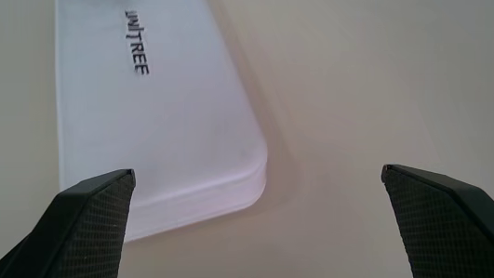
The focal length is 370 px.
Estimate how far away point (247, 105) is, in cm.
14.7
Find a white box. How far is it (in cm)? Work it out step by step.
Pixel: (153, 102)
Edge pixels: (57, 114), (233, 64)
Span in pixels = √((233 - 57)² + (114 - 64)²) = 183 px
True span ≈ 7.5 cm
Distance = focal length · true span / span in pixels = 370 · 7.5 / 183 = 15.2 cm
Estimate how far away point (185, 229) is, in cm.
15.2
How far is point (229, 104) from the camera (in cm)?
14.7
